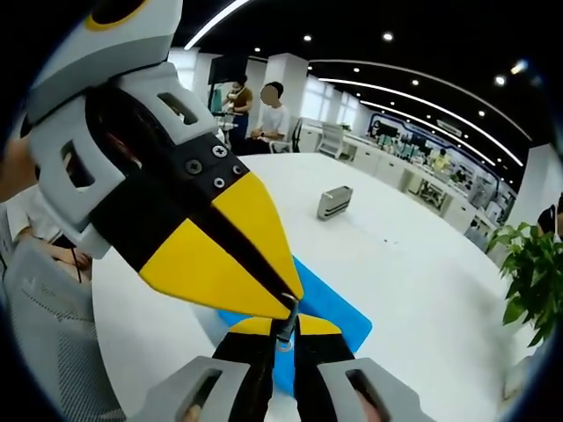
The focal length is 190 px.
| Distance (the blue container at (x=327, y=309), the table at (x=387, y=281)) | 0.170 metres |
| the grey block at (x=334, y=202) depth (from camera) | 0.427 metres |
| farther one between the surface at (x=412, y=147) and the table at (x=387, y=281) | The surface at (x=412, y=147) |
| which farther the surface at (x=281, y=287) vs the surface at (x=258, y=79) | The surface at (x=258, y=79) |
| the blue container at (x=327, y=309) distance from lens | 0.213 metres |
